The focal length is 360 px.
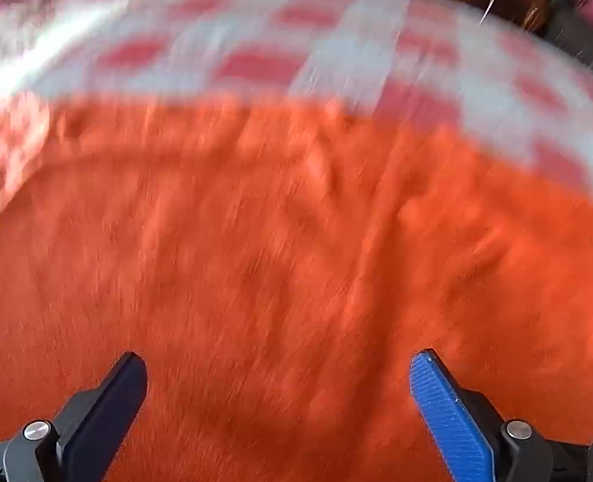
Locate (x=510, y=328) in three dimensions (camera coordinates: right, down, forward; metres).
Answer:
(0.098, 0.038, 0.141)

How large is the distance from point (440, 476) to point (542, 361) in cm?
7.3

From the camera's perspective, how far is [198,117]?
19.5cm

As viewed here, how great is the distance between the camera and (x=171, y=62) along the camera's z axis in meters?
0.241

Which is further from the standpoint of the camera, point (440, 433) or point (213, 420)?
point (213, 420)

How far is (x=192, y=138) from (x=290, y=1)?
0.778 ft

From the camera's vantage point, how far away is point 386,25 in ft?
0.966

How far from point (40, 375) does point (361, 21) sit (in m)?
0.362

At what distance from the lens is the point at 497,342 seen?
0.452ft

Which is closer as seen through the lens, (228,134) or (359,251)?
(359,251)

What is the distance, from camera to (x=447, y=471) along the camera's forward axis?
10.9 cm

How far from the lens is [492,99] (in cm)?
23.9

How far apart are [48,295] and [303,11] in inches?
12.61

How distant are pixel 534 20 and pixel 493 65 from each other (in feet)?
2.621

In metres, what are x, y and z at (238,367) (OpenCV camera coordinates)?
(-0.022, 0.048, 0.131)

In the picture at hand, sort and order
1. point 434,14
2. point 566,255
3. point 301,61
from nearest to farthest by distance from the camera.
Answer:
point 566,255
point 301,61
point 434,14

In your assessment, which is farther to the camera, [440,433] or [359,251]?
[359,251]

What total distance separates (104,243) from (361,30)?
0.896 ft

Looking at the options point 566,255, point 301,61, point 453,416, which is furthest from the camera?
point 301,61

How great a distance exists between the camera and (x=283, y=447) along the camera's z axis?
0.114 m

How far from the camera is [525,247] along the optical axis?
0.157 metres

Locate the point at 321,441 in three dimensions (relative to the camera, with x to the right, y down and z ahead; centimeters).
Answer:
(1.0, 7.1, 11.5)

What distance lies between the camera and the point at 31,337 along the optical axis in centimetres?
12.9
